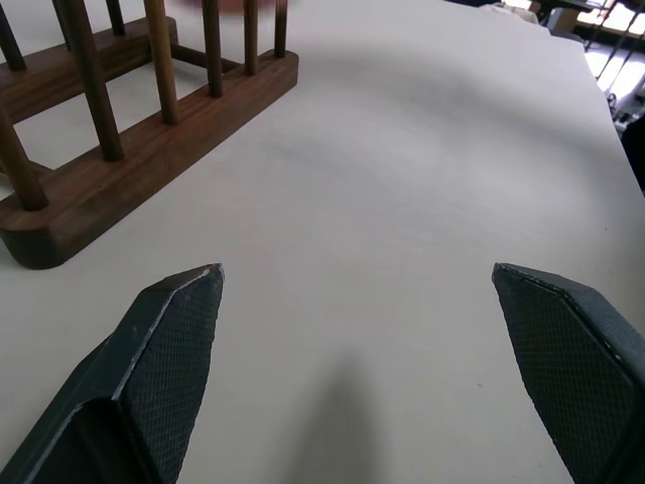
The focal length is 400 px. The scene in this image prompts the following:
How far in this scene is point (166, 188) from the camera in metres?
0.184

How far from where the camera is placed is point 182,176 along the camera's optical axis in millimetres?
191

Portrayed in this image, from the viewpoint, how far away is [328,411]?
0.117 meters

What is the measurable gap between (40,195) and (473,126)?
24.8 cm

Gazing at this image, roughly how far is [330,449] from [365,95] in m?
0.238

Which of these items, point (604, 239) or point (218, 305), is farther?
point (604, 239)

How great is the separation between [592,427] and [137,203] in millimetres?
170

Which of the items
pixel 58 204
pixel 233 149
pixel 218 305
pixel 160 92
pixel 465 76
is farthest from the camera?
pixel 465 76

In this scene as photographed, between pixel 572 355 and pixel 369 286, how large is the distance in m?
0.088

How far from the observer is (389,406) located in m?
0.121

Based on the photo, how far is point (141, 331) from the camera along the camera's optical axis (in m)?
0.065

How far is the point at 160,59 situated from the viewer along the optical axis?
16.7 cm

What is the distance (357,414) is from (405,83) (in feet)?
0.867

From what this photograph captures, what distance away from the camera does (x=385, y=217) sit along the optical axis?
187mm

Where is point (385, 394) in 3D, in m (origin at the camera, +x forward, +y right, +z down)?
(0.123, 0.020, 0.047)

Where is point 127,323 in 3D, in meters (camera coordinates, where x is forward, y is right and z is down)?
(0.067, -0.033, 0.013)

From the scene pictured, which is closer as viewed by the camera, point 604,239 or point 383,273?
point 383,273

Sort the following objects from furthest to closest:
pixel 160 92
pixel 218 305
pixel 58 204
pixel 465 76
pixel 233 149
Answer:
pixel 465 76, pixel 233 149, pixel 160 92, pixel 58 204, pixel 218 305

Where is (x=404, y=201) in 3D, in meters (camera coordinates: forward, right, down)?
(0.198, 0.041, -0.021)

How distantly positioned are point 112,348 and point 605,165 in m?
0.299

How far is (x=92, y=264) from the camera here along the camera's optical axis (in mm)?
147

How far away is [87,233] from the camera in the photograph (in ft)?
0.494

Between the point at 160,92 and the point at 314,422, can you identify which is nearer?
the point at 314,422
